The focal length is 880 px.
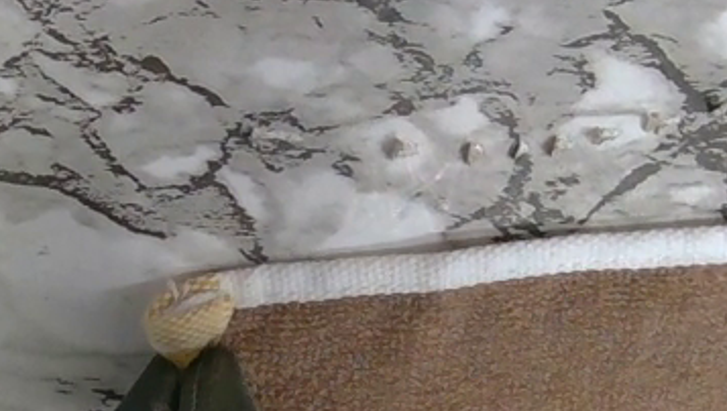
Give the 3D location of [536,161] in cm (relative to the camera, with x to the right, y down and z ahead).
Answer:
(2.7, -0.7, 14.9)

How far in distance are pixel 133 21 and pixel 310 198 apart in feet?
0.127

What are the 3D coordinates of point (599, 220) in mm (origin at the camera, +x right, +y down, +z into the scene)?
(39, 3, 156)

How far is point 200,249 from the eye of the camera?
0.139 meters

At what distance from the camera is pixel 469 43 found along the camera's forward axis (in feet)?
0.453

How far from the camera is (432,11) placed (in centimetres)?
13.4

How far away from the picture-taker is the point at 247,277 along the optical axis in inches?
5.65

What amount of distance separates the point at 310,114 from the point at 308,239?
2.1 cm

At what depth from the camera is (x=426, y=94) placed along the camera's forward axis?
139 millimetres

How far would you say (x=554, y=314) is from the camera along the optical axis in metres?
0.161

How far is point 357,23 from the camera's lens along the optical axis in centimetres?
13.2

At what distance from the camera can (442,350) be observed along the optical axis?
6.23 inches

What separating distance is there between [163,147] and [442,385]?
0.220ft

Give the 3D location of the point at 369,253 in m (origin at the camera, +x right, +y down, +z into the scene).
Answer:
(0.000, 0.008, 0.148)

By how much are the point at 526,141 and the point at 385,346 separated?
4.2 cm

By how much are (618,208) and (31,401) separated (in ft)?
0.343

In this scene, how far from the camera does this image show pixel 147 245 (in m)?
0.137

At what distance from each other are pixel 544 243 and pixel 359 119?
0.041 metres
